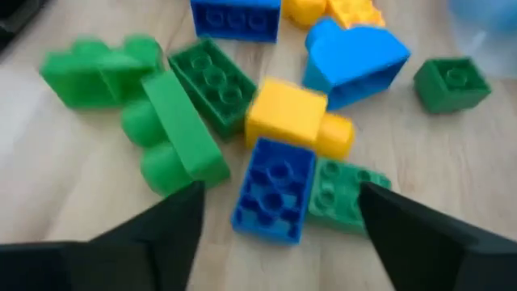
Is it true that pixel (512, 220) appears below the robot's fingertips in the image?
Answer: Yes.
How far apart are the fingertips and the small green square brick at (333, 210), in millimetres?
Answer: That's about 33 millimetres.
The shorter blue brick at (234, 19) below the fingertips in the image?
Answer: No.
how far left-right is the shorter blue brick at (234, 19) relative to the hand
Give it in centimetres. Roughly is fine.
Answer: Looks like 3 centimetres to the left.
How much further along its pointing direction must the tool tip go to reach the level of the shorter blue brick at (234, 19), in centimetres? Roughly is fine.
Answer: 11 centimetres in the pointing direction.
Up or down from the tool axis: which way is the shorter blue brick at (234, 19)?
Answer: Go up.
